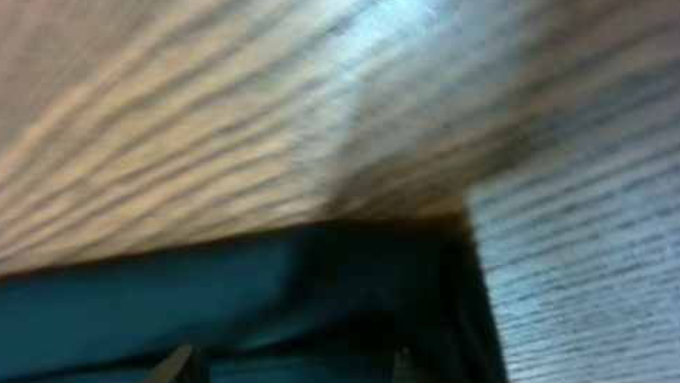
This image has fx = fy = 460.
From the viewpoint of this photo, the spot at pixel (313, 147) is 12.1 centimeters away.
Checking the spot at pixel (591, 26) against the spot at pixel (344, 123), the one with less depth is the spot at pixel (591, 26).
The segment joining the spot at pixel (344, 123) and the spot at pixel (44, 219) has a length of 12.6 centimeters.
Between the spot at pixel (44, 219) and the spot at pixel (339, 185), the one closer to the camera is the spot at pixel (339, 185).
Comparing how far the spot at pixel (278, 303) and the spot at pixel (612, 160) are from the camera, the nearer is the spot at pixel (612, 160).
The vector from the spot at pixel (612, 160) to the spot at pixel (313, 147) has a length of 6.7 centimeters.
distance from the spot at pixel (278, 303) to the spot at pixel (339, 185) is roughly 4.6 centimeters
